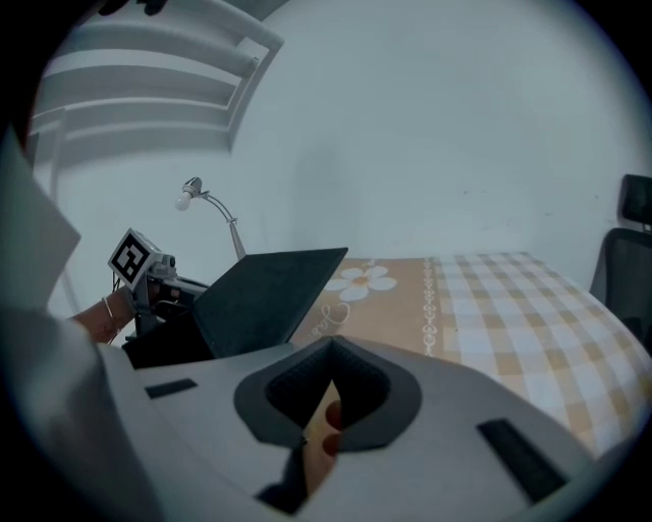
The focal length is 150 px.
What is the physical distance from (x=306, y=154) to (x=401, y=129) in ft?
1.125

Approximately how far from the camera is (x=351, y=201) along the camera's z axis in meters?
0.490

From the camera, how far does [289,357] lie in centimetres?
7.4

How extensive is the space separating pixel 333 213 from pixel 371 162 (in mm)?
212

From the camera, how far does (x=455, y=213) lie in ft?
1.151

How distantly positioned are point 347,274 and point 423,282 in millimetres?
198

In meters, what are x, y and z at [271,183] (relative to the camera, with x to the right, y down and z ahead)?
(-0.270, -0.350, 0.632)

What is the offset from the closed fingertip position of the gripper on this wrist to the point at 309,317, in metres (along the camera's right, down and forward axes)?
(-0.033, 0.053, 0.163)

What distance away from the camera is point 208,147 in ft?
2.005

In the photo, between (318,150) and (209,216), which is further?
(209,216)

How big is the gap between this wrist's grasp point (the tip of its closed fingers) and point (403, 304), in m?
0.194

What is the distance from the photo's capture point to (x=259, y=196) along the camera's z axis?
0.695m

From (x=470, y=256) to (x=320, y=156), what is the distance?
1.895ft

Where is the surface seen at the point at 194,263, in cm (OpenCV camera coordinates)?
(-66.6, 1.9, 60.2)

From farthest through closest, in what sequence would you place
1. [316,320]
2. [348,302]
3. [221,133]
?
1. [221,133]
2. [348,302]
3. [316,320]

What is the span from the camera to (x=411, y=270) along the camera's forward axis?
36.0 centimetres

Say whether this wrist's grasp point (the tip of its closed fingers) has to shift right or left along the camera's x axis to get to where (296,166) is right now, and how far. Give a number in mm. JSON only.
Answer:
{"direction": "left", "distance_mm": 126}

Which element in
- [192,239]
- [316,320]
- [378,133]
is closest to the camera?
[316,320]

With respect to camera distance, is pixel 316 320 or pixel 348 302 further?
pixel 348 302

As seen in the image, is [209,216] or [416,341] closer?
[416,341]

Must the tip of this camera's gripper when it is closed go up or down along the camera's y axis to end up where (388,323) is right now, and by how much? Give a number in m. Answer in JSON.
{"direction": "down", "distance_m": 0.043}

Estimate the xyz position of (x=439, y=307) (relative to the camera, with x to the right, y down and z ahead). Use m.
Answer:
(0.176, 0.077, 0.211)

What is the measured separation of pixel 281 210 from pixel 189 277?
0.554m

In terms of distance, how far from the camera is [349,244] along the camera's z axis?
54.6cm

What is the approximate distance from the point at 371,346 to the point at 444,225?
44.8 cm

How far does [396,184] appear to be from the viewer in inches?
15.97

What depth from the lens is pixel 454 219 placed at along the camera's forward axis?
1.171 feet
